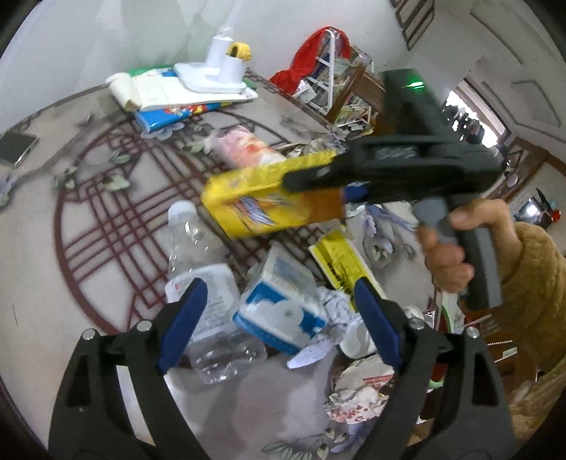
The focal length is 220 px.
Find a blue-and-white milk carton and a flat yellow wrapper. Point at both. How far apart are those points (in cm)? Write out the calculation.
Blue-and-white milk carton: at (283, 311), depth ~ 14.3 cm
Flat yellow wrapper: at (342, 261), depth ~ 24.4 cm
Offset across the image ~ 7.2 cm
Depth offset = 24.4 - 14.3 = 10.1 cm
Distance = sqrt(offset across the image**2 + depth offset**2) = sqrt(7.2**2 + 10.1**2) = 12.4 cm
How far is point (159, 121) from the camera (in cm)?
28.8
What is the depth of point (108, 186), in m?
0.21
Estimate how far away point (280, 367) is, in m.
0.18
